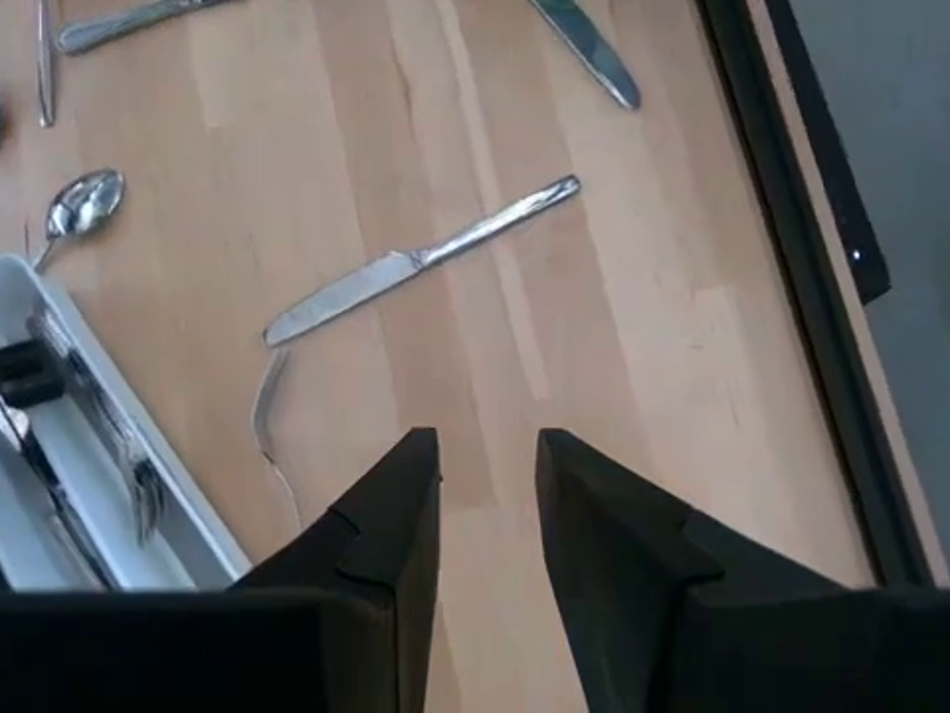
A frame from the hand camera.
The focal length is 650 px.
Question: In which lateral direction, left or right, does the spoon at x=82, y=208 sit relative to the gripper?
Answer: Left

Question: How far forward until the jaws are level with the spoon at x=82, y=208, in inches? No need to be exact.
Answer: Approx. 14in

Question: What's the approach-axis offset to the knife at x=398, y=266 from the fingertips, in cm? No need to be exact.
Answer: Approx. 31cm

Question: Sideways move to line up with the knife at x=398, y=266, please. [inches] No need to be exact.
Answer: Left by 1in

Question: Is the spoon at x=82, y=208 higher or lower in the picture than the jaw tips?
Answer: Higher

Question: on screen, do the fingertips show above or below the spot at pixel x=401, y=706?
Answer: Above

